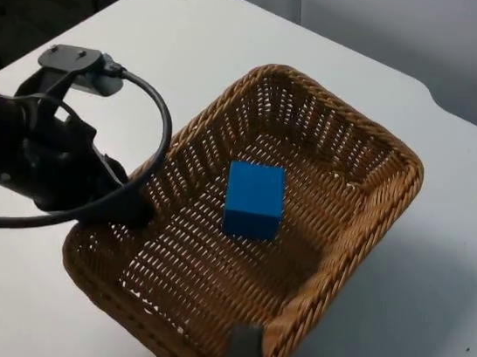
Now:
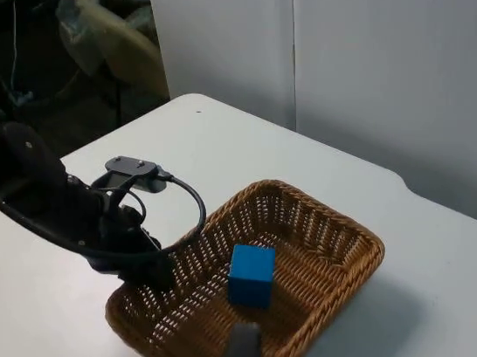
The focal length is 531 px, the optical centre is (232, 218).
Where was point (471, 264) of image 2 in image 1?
out of view
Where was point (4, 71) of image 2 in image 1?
out of view
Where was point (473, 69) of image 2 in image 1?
out of view
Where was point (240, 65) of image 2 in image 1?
out of view
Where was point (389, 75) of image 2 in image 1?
out of view
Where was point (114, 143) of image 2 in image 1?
[85, 41]
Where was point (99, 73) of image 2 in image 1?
out of view
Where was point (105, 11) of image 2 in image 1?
out of view
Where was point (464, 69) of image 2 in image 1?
out of view
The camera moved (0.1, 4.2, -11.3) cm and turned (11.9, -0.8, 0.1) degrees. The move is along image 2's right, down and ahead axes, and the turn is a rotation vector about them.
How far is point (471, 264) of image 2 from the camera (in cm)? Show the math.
In image 1: out of view, so can't triangulate
Estimated depth ≈ 68.6 cm
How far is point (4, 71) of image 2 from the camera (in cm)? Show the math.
In image 1: out of view, so can't triangulate
Estimated depth ≈ 292.9 cm
